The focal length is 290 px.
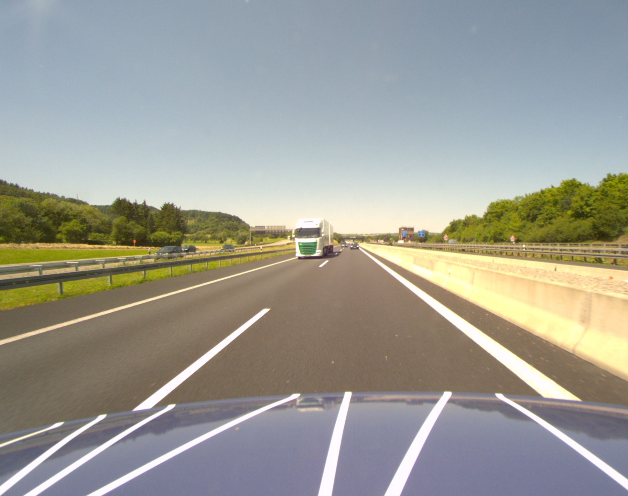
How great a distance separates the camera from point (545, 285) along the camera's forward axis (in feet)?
18.8

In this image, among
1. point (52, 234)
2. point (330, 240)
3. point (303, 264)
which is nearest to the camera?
point (303, 264)

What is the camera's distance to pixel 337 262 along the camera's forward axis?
23.0 m

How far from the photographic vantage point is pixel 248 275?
1578 centimetres

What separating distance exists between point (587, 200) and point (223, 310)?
2561 inches

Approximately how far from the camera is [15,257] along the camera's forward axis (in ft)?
122

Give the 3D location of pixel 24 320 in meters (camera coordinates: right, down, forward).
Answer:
(-6.99, 1.76, 8.15)

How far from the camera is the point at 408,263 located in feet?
49.5

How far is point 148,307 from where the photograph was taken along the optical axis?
8781 mm

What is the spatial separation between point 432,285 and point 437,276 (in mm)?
361

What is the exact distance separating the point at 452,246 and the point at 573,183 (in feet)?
112

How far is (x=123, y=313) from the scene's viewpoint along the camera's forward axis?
8.25 m

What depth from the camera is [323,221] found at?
1185 inches

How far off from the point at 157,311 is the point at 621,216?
2332 inches

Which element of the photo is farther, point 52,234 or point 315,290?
point 52,234

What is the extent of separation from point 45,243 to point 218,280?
7014cm

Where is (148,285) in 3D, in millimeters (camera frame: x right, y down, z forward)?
(-6984, 1642, 13708)

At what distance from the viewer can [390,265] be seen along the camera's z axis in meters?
18.7

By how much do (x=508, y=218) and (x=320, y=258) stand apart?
226 feet

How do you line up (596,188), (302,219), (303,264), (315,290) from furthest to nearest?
(596,188)
(302,219)
(303,264)
(315,290)

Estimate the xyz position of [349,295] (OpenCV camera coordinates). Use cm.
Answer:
(115, 145, 898)

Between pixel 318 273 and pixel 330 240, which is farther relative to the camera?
pixel 330 240

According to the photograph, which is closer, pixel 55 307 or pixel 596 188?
pixel 55 307
